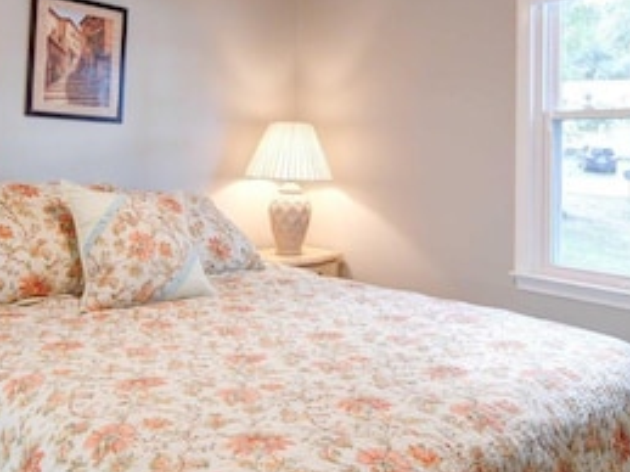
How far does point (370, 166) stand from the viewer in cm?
340

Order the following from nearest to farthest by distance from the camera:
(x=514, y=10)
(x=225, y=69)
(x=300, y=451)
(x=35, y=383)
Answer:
1. (x=300, y=451)
2. (x=35, y=383)
3. (x=514, y=10)
4. (x=225, y=69)

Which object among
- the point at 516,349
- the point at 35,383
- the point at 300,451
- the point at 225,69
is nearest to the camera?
the point at 300,451

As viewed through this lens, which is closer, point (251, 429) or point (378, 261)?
point (251, 429)

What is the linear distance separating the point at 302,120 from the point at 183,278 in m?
1.85

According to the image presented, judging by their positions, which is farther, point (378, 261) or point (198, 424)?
point (378, 261)

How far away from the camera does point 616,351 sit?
1.77 m

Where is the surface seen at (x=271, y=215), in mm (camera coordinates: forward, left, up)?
(3325, 240, 131)

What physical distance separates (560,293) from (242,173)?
5.63 ft

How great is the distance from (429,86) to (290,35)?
1.03 metres

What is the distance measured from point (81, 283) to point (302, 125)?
165 cm

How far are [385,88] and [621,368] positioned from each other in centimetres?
197

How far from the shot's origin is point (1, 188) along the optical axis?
2116 mm

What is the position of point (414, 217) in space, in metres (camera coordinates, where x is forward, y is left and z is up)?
(3.23, -0.49, 0.12)

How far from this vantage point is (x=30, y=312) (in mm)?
1884

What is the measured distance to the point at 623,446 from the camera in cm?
160

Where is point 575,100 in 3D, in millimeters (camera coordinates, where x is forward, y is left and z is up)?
(2663, -1080, 584)

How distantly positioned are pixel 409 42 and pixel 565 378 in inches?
80.9

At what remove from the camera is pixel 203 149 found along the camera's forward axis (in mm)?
3313

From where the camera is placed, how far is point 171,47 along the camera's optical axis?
3106 mm

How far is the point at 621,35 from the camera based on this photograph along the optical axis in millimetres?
2516

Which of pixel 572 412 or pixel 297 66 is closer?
pixel 572 412

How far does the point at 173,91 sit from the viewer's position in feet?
10.3
